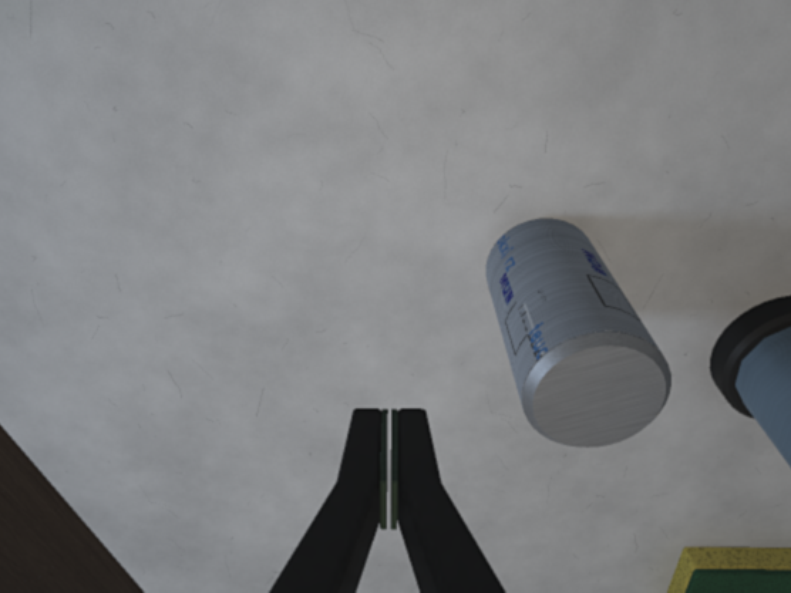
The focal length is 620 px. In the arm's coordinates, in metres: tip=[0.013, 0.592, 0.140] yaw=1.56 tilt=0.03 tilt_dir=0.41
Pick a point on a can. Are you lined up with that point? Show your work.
Can: pixel (574, 337)
Going straight down, the gripper lands at: (387, 127)
Offset right in the picture ≈ 0.080 m
Offset up in the picture ≈ -0.055 m
Picture right, in the arm's axes = (cos(yaw), sin(yaw)) = (cos(1.56), sin(1.56)) = (0.011, 1.000)
Picture up, in the arm's axes = (-sin(yaw), cos(yaw)) = (-1.000, 0.011)
Move = offset right · picture right + offset up · picture up = 0.080 · (0.011, 1.000) + (-0.055) · (-1.000, 0.011) = (0.056, 0.079) m
Target = tip + move = (0.013, 0.592) + (0.056, 0.079) = (0.069, 0.671) m
Length of the move = √(0.056² + 0.079²) = 0.097 m
Lined up (within 0.02 m)? 0.097 ≥ 0.02, so no
